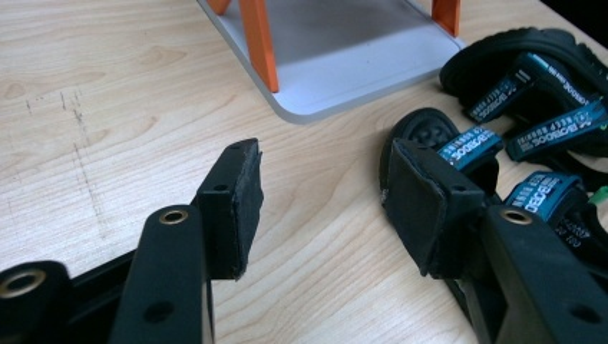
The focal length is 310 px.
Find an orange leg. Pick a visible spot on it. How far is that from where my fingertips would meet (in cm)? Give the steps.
Where the fingertips would meet: pixel (331, 177), depth: about 11.2 cm
Orange leg: pixel (448, 17), depth: about 34.8 cm
Forward = object depth - fingertip depth = 34.8 - 11.2 = 23.6 cm
Right of the fingertips: about 15.2 cm
Down from the fingertips: about -17.6 cm
Total distance = sqrt(forward^2 + right^2 + down^2) = sqrt(23.6^2 + 15.2^2 + (-17.6)^2) = 33.1 cm
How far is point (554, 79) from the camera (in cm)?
24.0
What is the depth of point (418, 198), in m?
0.088
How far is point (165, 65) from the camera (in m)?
0.262
